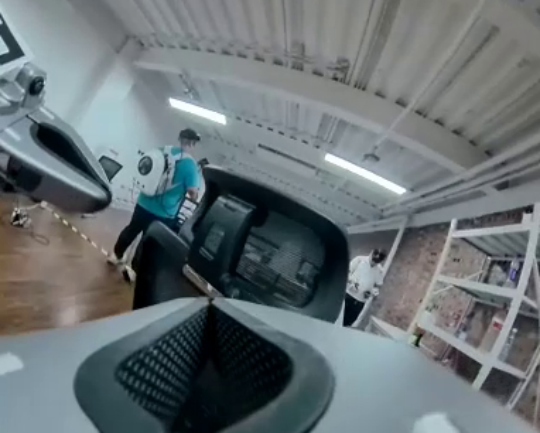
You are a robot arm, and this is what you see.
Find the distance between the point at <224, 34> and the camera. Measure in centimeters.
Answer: About 202.7 centimeters.
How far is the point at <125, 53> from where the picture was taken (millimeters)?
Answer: It's 2331 millimeters away.
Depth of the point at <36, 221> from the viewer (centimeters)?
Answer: 147.1 centimeters or so.
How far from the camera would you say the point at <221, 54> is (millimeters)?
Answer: The depth is 2363 millimeters.
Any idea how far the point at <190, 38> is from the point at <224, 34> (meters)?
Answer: Just about 0.617 meters.
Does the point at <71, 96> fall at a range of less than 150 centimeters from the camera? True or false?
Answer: False
